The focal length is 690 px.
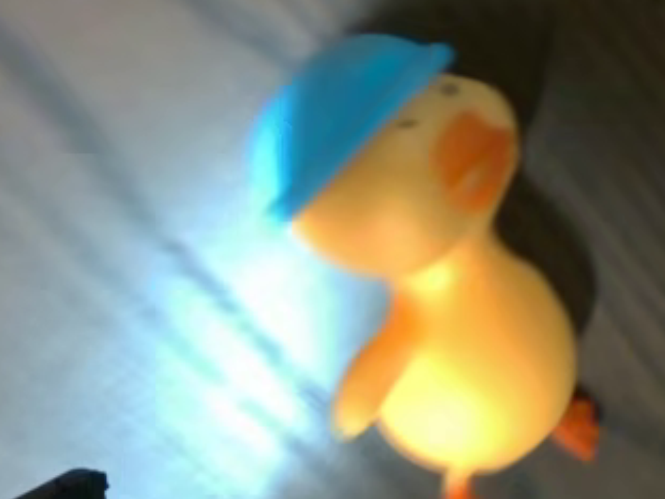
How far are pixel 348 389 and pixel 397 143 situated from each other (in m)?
0.059

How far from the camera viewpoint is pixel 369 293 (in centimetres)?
19.1

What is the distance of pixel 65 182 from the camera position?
19.5 centimetres

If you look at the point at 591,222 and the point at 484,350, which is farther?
the point at 591,222

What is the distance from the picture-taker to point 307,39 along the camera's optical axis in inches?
6.83

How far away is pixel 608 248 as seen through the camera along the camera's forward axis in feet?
0.580

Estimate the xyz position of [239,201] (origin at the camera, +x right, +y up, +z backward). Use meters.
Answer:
(-0.024, 0.013, -0.189)

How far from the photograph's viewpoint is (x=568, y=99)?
0.167 meters

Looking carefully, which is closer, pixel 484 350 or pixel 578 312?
pixel 484 350

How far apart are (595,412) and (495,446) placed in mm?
51

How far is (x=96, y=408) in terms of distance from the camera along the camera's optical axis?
21.5cm

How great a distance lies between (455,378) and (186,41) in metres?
0.105

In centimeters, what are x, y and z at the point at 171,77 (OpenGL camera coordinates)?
(-3.9, 4.3, -18.2)

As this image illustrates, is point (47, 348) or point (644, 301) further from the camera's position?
point (47, 348)

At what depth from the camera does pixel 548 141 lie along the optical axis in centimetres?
17.1

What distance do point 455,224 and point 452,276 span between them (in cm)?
1.5

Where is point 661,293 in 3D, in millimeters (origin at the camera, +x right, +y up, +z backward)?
(90, -12, -178)

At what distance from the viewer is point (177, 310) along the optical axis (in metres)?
0.201

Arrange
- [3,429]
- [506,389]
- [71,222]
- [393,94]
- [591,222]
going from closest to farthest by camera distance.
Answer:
[393,94]
[506,389]
[591,222]
[71,222]
[3,429]

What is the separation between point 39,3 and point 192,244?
0.069 metres

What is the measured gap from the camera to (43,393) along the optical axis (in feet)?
0.710

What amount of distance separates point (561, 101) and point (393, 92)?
2.29 inches

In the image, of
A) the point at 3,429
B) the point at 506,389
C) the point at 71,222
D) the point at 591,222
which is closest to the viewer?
the point at 506,389
